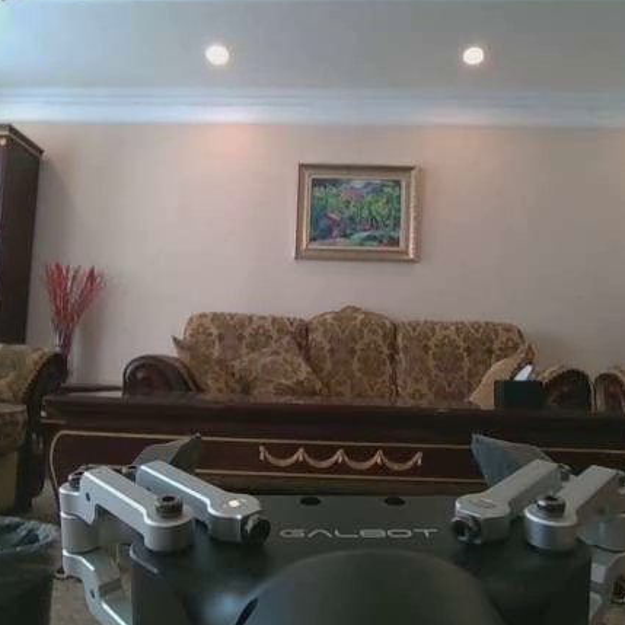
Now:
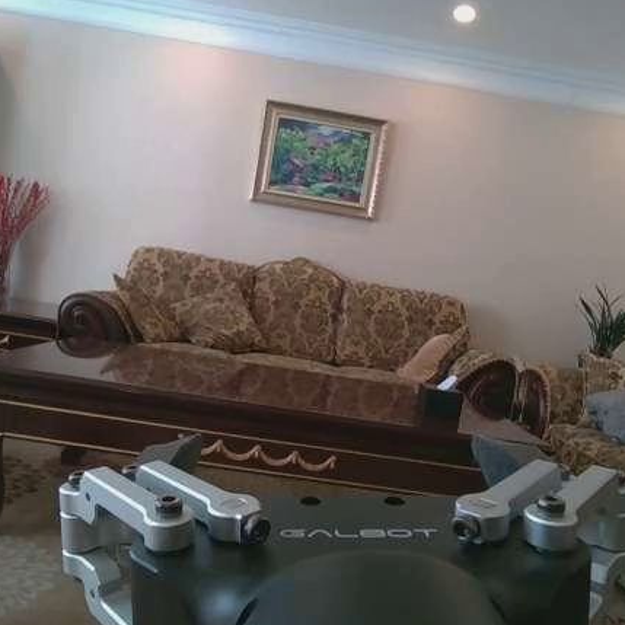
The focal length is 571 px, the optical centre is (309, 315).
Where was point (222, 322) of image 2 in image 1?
[281, 373]
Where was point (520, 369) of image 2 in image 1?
[594, 376]
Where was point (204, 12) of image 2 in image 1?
[232, 96]
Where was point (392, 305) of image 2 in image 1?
[448, 338]
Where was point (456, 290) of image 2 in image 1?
[509, 318]
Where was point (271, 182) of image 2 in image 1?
[312, 239]
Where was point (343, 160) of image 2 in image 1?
[377, 209]
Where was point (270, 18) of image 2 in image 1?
[292, 92]
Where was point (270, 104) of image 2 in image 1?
[302, 167]
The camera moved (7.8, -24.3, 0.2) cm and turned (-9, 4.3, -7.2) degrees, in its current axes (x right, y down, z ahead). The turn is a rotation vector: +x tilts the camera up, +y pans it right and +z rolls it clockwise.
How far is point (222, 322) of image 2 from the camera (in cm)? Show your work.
In image 1: (281, 373)
Lens distortion: small
Without the rotation = (281, 373) rotated by (9, -4.3, 7.2) degrees = (237, 277)
Shift in y = 277 - 322 = -45 px
Pixels from centre = 277 - 315 = -38 px
Depth = (focal length * move down - pixels from centre * move ahead) / shift = (571 * (-24.3) - (-38) * 0.2) / (-45) = (-13875.3 - (-7.6)) / (-45) = -13867.7 / (-45) = 308.2 cm
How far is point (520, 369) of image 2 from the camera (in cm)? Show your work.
In image 1: (594, 376)
Lens distortion: small
Without the rotation = (594, 376) rotated by (9, -4.3, 7.2) degrees = (536, 317)
Shift in y = 317 - 369 = -52 px
Pixels from centre = 317 - 315 = 2 px
Depth = (focal length * move down - pixels from centre * move ahead) / shift = (571 * (-24.3) - 2 * 0.2) / (-52) = (-13875.3 - 0.4) / (-52) = -13875.7 / (-52) = 266.8 cm
